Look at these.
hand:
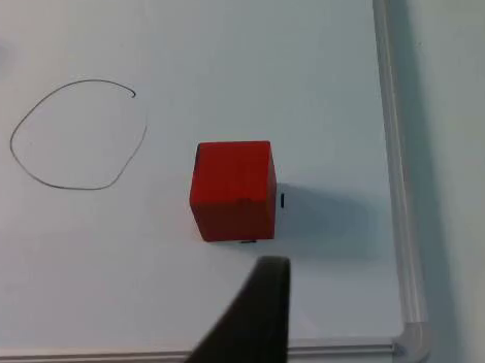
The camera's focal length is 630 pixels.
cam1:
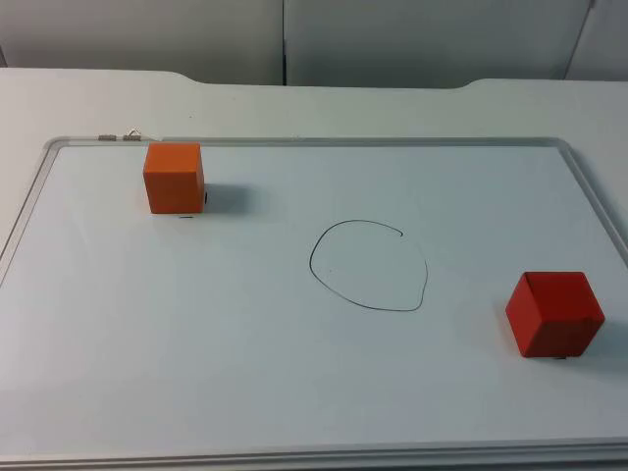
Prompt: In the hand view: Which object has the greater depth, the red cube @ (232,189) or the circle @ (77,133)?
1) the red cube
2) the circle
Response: 2

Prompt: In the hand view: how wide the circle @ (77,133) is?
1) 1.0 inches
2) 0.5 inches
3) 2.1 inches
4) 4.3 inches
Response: 4

